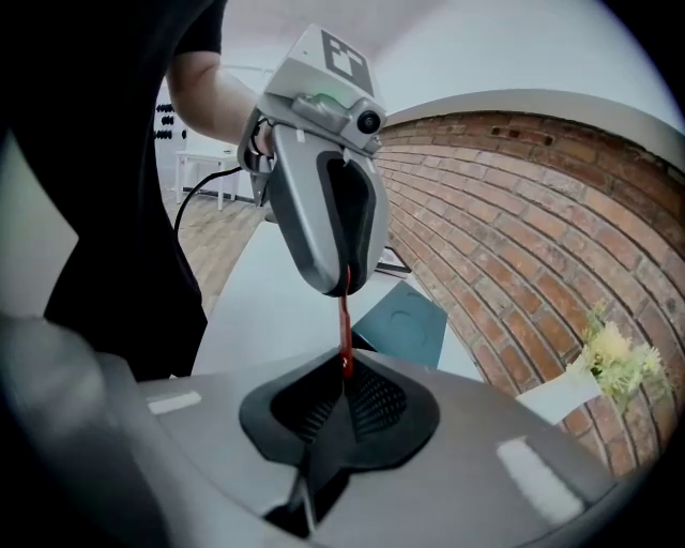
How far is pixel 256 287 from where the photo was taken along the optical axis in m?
0.299

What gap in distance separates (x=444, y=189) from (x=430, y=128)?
16.52 inches

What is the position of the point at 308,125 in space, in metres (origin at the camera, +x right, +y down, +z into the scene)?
(-0.024, -0.090, 0.080)

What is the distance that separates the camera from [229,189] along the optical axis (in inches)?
80.96

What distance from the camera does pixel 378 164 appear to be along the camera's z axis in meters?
1.100

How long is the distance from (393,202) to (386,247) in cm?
38.1

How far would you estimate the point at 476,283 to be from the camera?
393mm

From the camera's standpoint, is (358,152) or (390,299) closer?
(358,152)

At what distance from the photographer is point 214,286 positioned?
0.999 metres

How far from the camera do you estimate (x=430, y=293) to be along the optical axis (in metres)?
0.542

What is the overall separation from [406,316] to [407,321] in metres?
0.014

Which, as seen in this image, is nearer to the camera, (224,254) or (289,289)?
(289,289)

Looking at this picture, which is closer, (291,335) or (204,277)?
(291,335)

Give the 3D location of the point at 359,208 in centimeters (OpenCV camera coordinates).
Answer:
(0.9, -4.2, 10.5)

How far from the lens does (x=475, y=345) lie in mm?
354

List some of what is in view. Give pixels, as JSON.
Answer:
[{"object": "thin red utility knife", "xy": [346, 320]}]

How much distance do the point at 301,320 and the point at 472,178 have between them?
67.4cm

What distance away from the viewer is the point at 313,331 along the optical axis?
27.9cm
